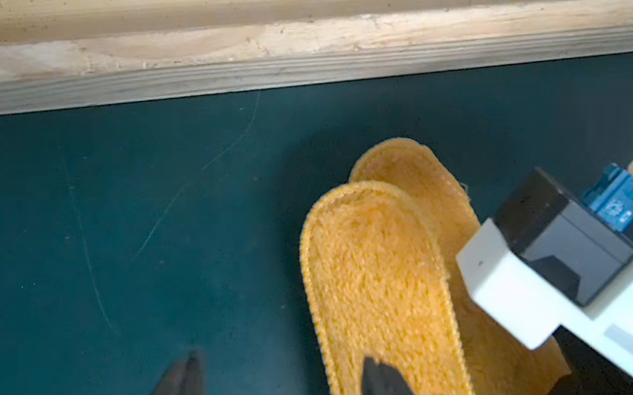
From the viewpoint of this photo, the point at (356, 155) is 27.3 cm away.
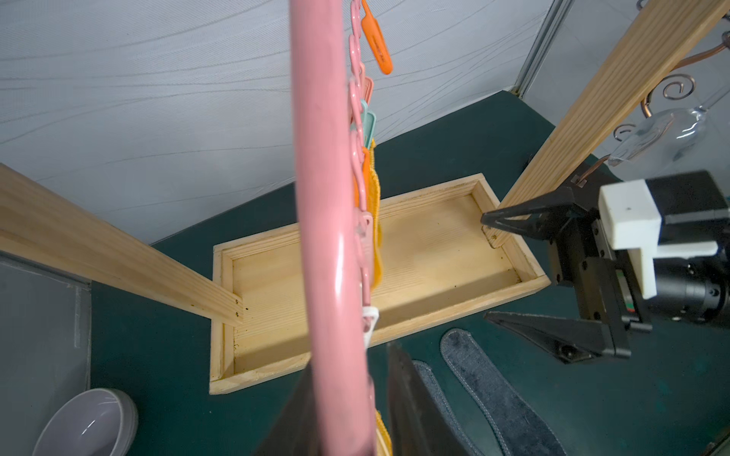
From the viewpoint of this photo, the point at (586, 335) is 18.3 cm away.
